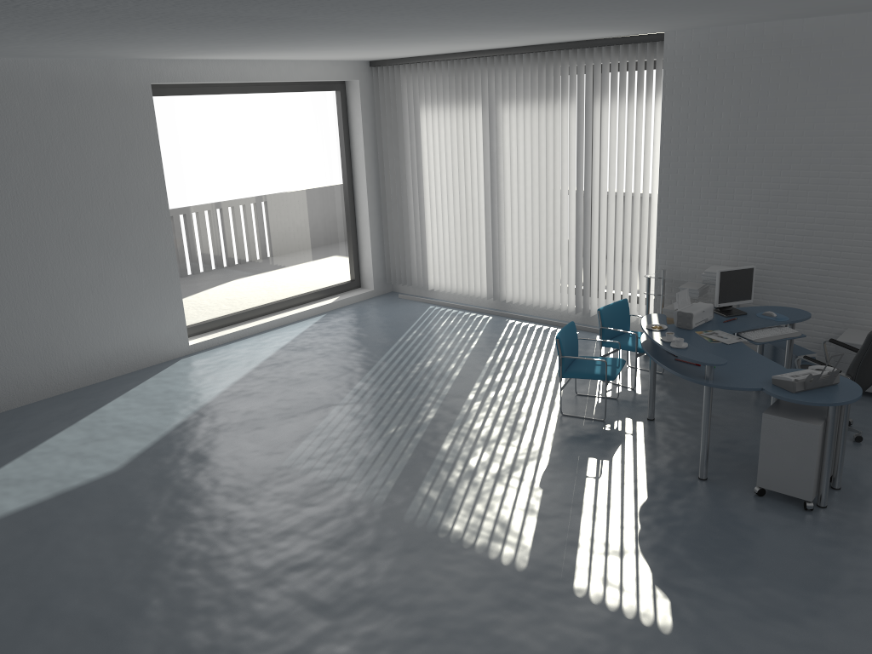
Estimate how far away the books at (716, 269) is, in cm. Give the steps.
Opposite edges: (705, 269), (732, 269)
Real size ≈ 26.9 cm
Size in the image = 732 - 705 = 27 px
Focal length ≈ 760 px
Depth = focal length × real size / size in the image = 760 × 26.9 / 27 = 757.2 cm
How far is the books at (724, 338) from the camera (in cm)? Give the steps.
Opposite edges: (699, 331), (742, 341)
Real size ≈ 34.6 cm
Size in the image = √((742 - 699)² + (341 - 331)²) = 44 px
Depth = focal length × real size / size in the image = 760 × 34.6 / 44 = 597.6 cm
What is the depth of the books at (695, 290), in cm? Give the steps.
Opposite edges: (681, 289), (711, 289)
Real size ≈ 29.8 cm
Size in the image = 711 - 681 = 30 px
Depth = focal length × real size / size in the image = 760 × 29.8 / 30 = 754.9 cm
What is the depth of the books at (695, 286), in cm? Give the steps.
Opposite edges: (679, 287), (708, 287)
Real size ≈ 29.1 cm
Size in the image = 708 - 679 = 29 px
Depth = focal length × real size / size in the image = 760 × 29.1 / 29 = 762.6 cm
